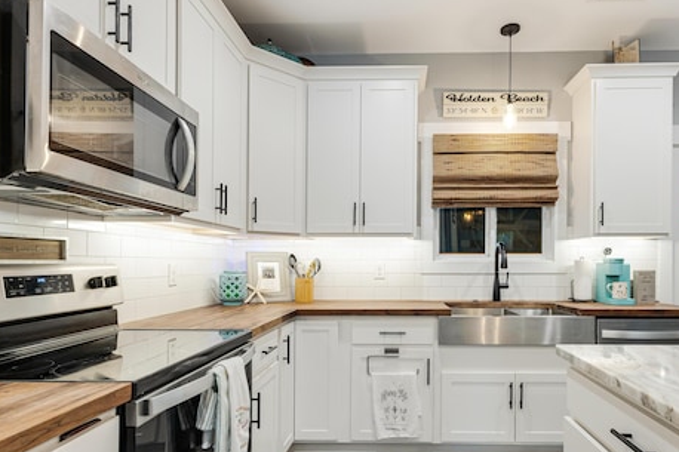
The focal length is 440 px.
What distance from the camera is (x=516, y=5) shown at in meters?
2.76

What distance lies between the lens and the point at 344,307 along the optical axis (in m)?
2.73

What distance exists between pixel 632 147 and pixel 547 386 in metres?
1.69

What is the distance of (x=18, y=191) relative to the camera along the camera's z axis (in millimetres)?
1393

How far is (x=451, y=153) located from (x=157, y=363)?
8.41ft

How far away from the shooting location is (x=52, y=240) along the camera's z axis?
1609 mm

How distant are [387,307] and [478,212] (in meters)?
1.15

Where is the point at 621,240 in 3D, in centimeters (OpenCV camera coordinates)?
(214, 11, 311)

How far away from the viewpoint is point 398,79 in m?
3.07

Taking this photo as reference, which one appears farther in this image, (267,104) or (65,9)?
(267,104)

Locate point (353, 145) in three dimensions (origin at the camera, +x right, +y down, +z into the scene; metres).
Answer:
(0.11, -0.54, 3.09)

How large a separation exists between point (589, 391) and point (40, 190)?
1.62 m

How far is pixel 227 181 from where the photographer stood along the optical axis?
2577 mm

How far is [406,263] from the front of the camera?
3.29 meters

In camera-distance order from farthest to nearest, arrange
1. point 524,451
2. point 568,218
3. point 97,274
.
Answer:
1. point 568,218
2. point 524,451
3. point 97,274

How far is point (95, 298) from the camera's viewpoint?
1.62m

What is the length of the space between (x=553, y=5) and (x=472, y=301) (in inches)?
78.9

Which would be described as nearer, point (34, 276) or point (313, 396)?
point (34, 276)

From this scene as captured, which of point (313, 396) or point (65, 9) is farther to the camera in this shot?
point (313, 396)

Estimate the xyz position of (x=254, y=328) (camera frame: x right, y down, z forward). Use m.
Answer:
(-0.36, 0.45, 1.95)

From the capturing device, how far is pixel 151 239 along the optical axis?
238 cm

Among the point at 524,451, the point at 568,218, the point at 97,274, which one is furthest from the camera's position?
the point at 568,218

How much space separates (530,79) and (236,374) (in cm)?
298
